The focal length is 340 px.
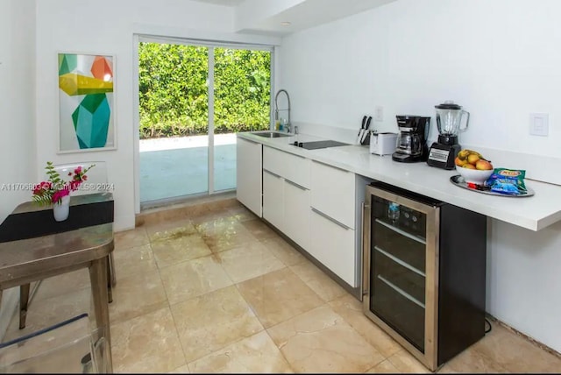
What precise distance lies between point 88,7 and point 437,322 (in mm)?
3668

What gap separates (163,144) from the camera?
155 inches

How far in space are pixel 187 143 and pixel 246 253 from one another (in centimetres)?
171

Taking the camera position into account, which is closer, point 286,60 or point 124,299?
point 124,299

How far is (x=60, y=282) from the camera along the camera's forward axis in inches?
100

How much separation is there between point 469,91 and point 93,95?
10.2 feet

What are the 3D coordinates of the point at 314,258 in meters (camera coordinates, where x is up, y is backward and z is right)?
(-0.56, -2.73, 0.27)

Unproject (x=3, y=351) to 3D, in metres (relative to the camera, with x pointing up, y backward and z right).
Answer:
(-0.68, -1.41, -1.14)

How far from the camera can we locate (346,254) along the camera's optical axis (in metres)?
2.29

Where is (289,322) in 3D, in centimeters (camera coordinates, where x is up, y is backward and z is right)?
(-81, -204, 5)

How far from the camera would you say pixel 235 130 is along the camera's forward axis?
4.31 meters

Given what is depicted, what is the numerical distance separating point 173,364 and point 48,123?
3.23 m

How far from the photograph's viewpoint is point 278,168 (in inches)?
123

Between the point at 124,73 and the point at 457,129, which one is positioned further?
the point at 124,73

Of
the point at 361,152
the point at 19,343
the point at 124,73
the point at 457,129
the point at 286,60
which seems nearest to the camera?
the point at 19,343

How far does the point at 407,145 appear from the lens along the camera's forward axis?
7.57 ft

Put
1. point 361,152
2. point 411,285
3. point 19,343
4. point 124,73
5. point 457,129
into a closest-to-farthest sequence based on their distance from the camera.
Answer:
1. point 19,343
2. point 411,285
3. point 457,129
4. point 361,152
5. point 124,73

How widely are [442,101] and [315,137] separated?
61.1 inches

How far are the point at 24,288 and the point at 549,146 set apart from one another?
306cm

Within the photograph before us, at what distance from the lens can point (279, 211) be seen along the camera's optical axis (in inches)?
125

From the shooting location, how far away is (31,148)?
2791 mm

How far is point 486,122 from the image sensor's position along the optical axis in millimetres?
2025
